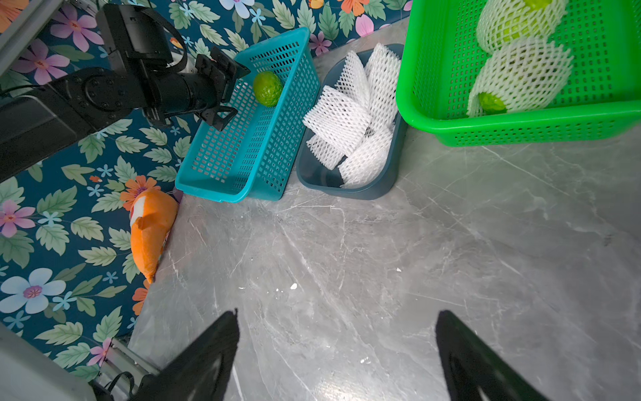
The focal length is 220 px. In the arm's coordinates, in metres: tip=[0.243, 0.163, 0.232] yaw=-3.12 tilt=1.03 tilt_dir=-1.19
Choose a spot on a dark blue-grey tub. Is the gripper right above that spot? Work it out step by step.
Dark blue-grey tub: at (347, 191)
Where the gripper would land: (428, 320)
Offset right in the image ≈ -0.066 m
Offset up in the image ≈ 0.147 m
Image right, in the arm's axes = (cos(yaw), sin(yaw)) = (cos(-3.12), sin(-3.12)) = (-1.000, -0.022)
Image up, in the arm's axes = (-sin(yaw), cos(yaw)) = (0.022, -1.000)
Move = offset right * image right + offset up * image up = -0.066 * (-1.000, -0.022) + 0.147 * (0.022, -1.000) = (0.069, -0.146) m
New position = tip + move = (0.243, 0.163) + (0.069, -0.146) = (0.312, 0.017) m
Distance to move = sqrt(0.069^2 + (-0.146)^2) = 0.161 m
Lined up (within 0.02 m)? 0.161 >= 0.02, so no
